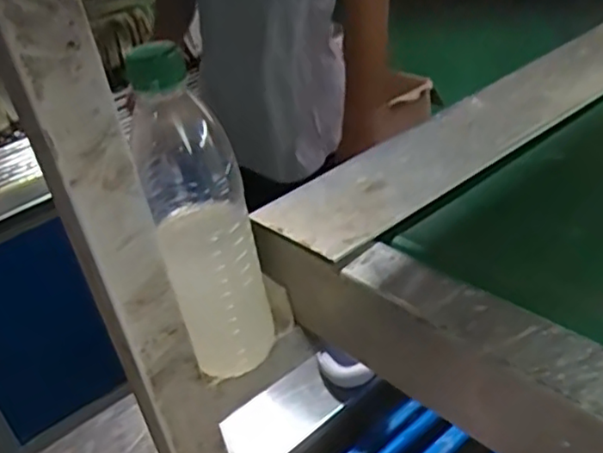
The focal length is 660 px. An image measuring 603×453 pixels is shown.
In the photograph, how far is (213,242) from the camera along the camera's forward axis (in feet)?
1.307

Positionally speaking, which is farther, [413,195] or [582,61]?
[582,61]

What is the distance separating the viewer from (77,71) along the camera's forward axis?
1.060 feet

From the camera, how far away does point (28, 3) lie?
0.299 meters

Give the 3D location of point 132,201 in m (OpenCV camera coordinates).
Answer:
(-0.095, -0.014, 0.370)

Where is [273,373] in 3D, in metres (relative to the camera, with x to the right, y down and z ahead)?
(-0.021, 0.110, 0.491)

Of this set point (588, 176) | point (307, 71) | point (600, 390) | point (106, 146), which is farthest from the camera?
point (307, 71)

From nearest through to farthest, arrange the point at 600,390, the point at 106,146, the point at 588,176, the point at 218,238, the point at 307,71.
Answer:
the point at 600,390, the point at 106,146, the point at 218,238, the point at 588,176, the point at 307,71

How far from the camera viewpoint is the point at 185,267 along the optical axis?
0.399 metres

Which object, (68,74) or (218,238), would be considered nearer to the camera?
(68,74)

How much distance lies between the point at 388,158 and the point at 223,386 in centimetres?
21.1

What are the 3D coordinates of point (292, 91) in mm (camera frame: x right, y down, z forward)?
(-17, -237, 1153)

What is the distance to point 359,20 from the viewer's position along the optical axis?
106.0 cm

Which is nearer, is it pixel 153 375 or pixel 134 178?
pixel 134 178

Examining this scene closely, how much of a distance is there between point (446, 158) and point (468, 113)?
0.085 m

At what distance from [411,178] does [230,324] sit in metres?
0.168

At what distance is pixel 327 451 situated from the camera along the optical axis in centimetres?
82.7

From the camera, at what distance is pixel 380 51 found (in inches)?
43.00

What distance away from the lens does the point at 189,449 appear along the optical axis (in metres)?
0.469

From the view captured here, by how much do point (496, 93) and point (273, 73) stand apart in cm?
61.0

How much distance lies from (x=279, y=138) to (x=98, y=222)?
2.874 ft

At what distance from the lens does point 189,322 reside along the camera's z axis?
0.431 metres

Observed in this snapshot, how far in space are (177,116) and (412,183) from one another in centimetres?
18.5
